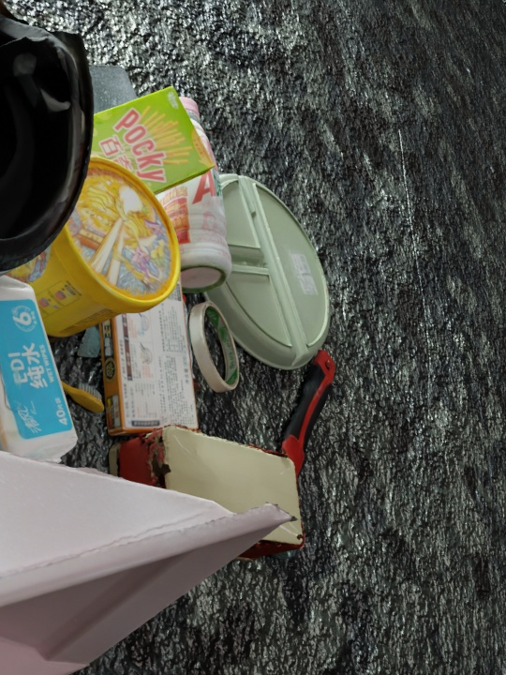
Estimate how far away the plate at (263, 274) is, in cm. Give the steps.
Opposite edges: (265, 186), (265, 364)
Real span across the line of sight ≈ 19.1 cm
Span in the image = 364 - 186 = 178 px
Focal length ≈ 860 px
Depth = focal length * real span / span in the image = 860 * 19.1 / 178 = 92.3 cm
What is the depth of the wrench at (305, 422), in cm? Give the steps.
Opposite edges: (326, 352), (289, 458)
Real span across the line of sight ≈ 11.3 cm
Span in the image = sqrt((326 - 289)^2 + (458 - 352)^2) = 112 px
Depth = focal length * real span / span in the image = 860 * 11.3 / 112 = 86.8 cm
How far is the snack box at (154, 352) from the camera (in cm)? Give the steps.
Opposite edges: (176, 286), (190, 428)
Real span across the line of sight ≈ 11.9 cm
Span in the image = sqrt((190 - 176)^2 + (428 - 286)^2) = 143 px
Depth = focal length * real span / span in the image = 860 * 11.9 / 143 = 71.6 cm
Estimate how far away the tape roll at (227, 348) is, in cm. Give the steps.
Opposite edges: (199, 303), (227, 391)
Real span across the line of sight ≈ 8.6 cm
Span in the image = sqrt((227 - 199)^2 + (391 - 303)^2) = 92 px
Depth = focal length * real span / span in the image = 860 * 8.6 / 92 = 80.4 cm
